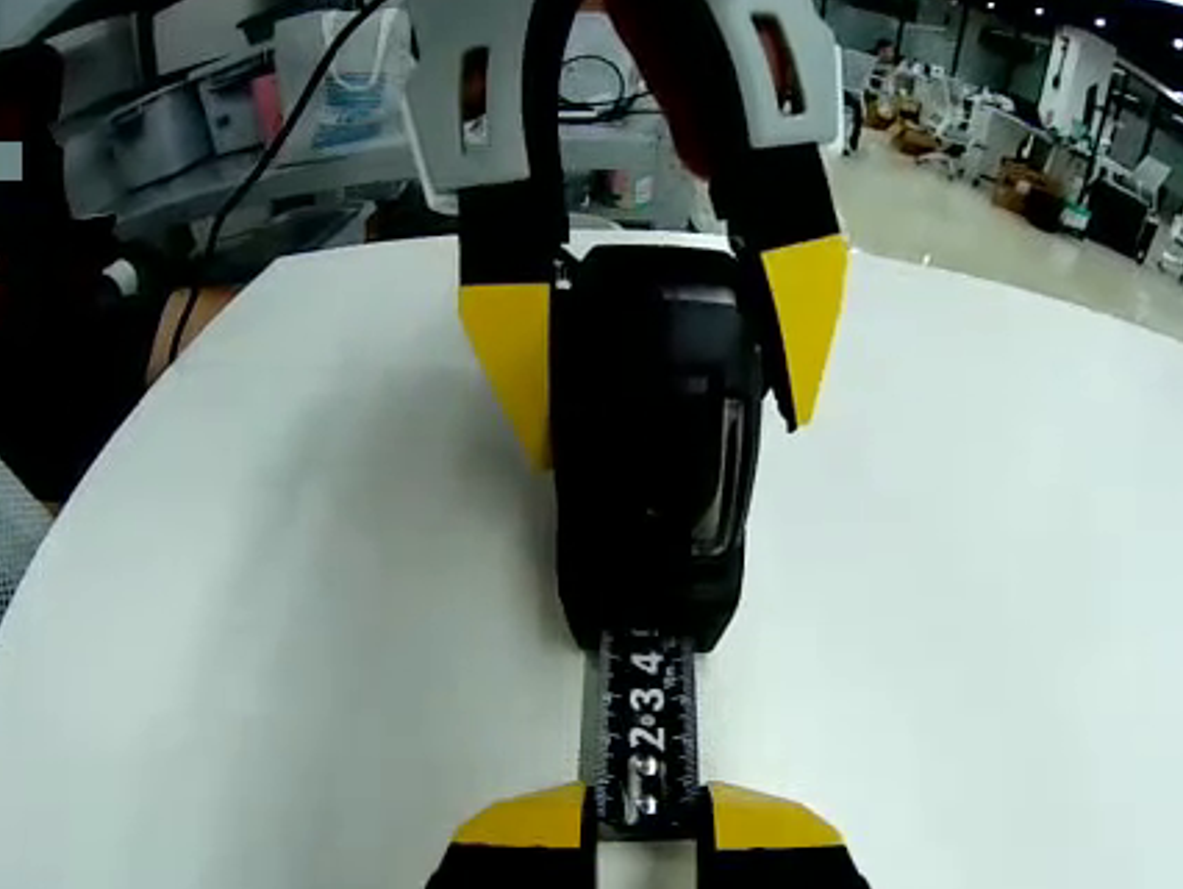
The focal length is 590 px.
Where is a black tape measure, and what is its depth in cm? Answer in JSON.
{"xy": [651, 782], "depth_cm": 11.8}
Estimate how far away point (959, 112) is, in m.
3.610
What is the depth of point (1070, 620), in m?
0.164
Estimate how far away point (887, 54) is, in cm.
410.3
